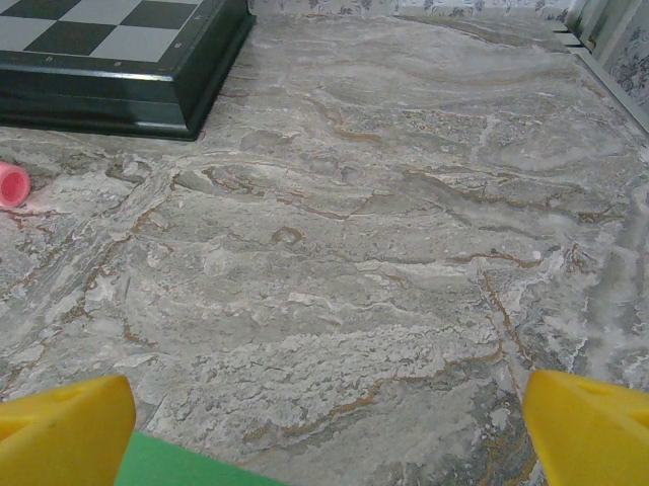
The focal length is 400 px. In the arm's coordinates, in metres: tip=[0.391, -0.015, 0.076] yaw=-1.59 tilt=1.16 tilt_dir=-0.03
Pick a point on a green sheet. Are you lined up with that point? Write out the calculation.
Green sheet: pixel (183, 468)
Spot straight below the gripper: (326, 454)
Offset right in the image: about -0.049 m
Offset up in the image: about -0.005 m
Image right, in the arm's axes = (cos(yaw), sin(yaw)) = (cos(-1.59), sin(-1.59)) = (-0.019, -1.000)
Image up, in the arm's axes = (-sin(yaw), cos(yaw)) = (1.000, -0.019)
Move = offset right * image right + offset up * image up = -0.049 * (-0.019, -1.000) + (-0.005) * (1.000, -0.019) = (-0.004, 0.049) m
Target = tip + move = (0.391, -0.015) + (-0.004, 0.049) = (0.387, 0.034) m
Length of the move = sqrt((-0.004)^2 + 0.049^2) = 0.049 m
Lined up (within 0.02 m)? 0.049 >= 0.02, so no
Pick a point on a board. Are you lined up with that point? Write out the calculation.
Board: pixel (112, 61)
Spot straight below the gripper: (326, 454)
Offset right in the image: about -0.121 m
Offset up in the image: about 0.189 m
Image right, in the arm's axes = (cos(yaw), sin(yaw)) = (cos(-1.59), sin(-1.59)) = (-0.019, -1.000)
Image up, in the arm's axes = (-sin(yaw), cos(yaw)) = (1.000, -0.019)
Move = offset right * image right + offset up * image up = -0.121 * (-0.019, -1.000) + 0.189 * (1.000, -0.019) = (0.191, 0.117) m
Target = tip + move = (0.391, -0.015) + (0.191, 0.117) = (0.582, 0.102) m
Length of the move = sqrt(0.191^2 + 0.117^2) = 0.224 m
Lined up (within 0.02 m)? 0.224 >= 0.02, so no
